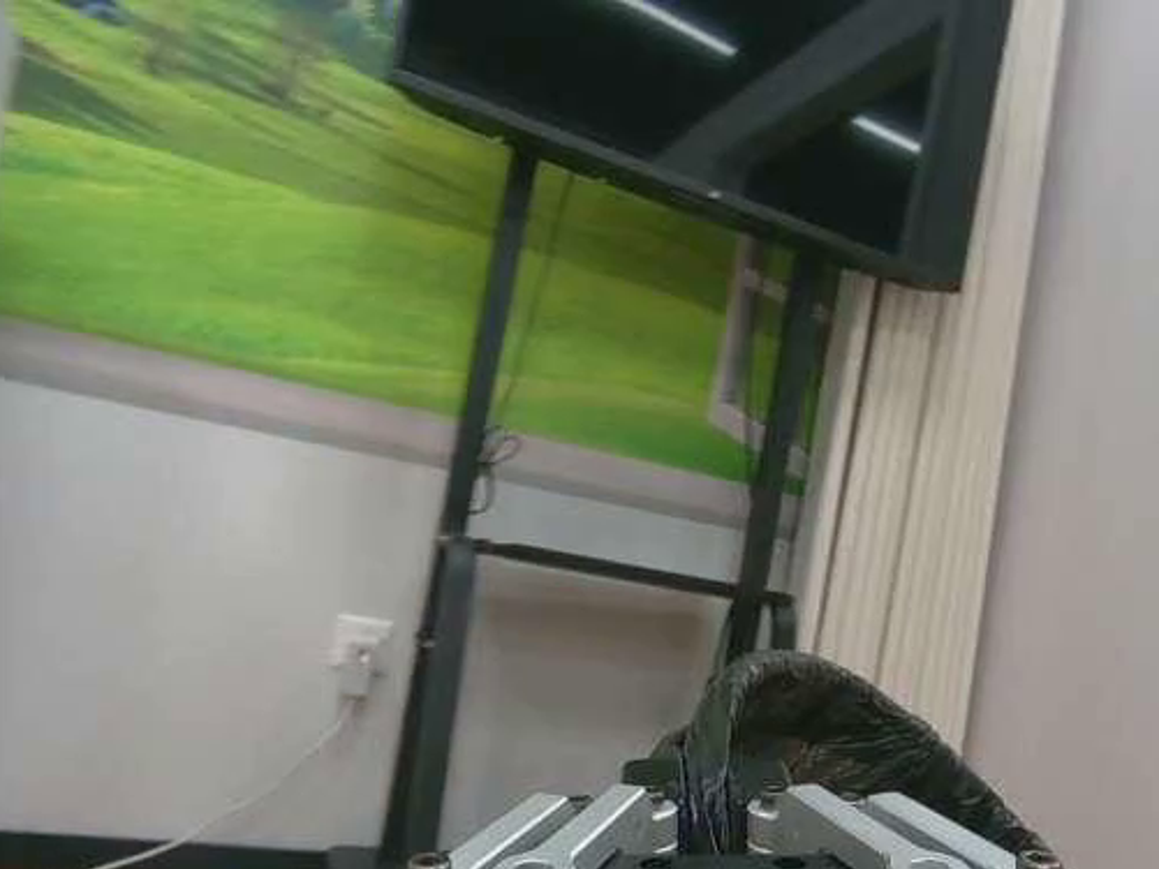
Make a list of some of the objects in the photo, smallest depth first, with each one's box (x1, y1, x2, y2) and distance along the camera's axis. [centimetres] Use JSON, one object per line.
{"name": "white power plug", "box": [328, 615, 393, 698], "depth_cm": 142.0}
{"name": "white wall socket", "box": [328, 615, 393, 673], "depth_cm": 143.7}
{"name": "black flat-screen television", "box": [393, 0, 1011, 289], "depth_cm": 144.2}
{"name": "beige curtain", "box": [796, 0, 1066, 747], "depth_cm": 162.3}

